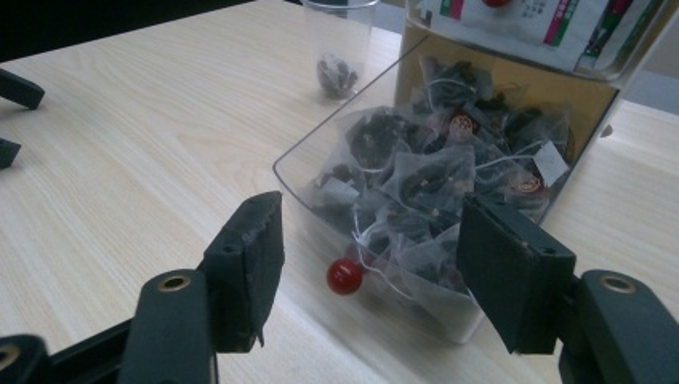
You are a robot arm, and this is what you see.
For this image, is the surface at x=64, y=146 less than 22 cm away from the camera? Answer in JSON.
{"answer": false}

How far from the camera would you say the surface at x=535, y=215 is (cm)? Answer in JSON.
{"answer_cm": 18.7}

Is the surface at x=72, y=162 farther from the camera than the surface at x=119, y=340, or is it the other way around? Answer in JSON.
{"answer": "surface at x=72, y=162"}

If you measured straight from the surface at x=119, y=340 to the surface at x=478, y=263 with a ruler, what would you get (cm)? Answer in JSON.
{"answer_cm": 8.0}

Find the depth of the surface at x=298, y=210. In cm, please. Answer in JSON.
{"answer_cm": 17.9}

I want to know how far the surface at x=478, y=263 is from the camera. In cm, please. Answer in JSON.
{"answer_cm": 8.9}

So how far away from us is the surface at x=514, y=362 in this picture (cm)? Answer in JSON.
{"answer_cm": 17.1}

